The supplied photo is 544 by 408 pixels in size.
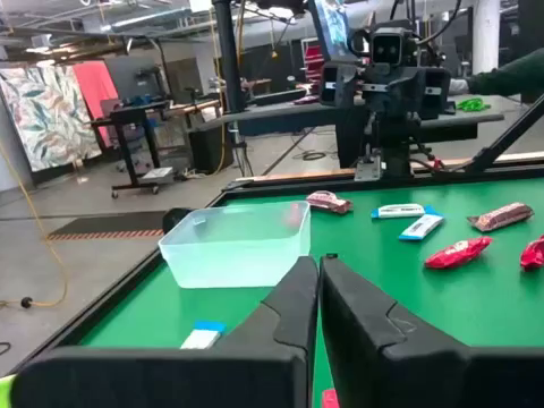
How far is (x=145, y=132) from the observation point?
14.837 feet

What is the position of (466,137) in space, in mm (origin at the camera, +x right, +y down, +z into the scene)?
(514, -175, 950)

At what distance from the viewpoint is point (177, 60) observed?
208.13 inches

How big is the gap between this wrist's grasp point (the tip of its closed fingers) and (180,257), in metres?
0.37

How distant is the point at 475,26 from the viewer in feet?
14.87

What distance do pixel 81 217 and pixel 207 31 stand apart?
3.21 metres

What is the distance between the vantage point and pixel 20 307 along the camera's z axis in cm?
226.9

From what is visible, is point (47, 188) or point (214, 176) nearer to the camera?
point (214, 176)

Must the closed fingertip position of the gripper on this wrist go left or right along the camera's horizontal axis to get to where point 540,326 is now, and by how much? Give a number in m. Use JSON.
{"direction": "right", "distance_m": 0.216}

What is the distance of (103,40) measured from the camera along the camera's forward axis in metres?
5.26

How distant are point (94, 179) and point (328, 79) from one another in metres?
5.43

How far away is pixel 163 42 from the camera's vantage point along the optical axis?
5299mm

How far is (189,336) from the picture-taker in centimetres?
36.3

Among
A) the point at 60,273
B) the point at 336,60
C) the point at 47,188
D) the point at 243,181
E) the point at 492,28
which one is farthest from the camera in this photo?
the point at 47,188

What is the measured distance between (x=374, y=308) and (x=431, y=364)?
3.1 cm

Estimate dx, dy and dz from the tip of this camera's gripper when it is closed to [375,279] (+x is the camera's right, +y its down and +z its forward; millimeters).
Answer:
(105, 66, 307)

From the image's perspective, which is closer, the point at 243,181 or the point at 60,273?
the point at 243,181

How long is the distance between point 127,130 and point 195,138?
1.01 metres

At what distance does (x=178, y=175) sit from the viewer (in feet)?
15.06

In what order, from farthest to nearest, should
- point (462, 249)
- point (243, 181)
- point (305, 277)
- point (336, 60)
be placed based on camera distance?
point (243, 181)
point (336, 60)
point (462, 249)
point (305, 277)

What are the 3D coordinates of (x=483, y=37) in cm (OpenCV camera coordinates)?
(267.8, -210.5, 454.0)

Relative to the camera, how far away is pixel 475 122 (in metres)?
0.93

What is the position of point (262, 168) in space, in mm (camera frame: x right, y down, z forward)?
(-103, -391, 4041)

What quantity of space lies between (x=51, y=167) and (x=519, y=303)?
630.7 cm

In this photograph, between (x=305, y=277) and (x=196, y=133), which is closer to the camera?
(x=305, y=277)

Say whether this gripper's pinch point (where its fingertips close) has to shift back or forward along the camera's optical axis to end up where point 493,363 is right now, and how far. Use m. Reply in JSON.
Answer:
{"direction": "back", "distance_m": 0.075}

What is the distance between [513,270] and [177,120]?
5226 mm
